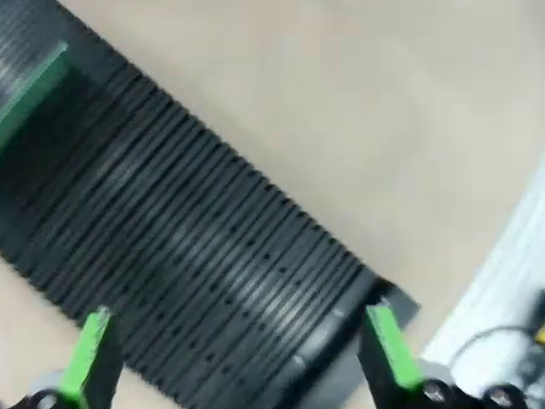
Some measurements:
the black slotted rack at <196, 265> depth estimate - 31 centimeters
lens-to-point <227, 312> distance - 31 centimeters
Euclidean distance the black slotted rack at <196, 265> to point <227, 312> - 4 centimeters
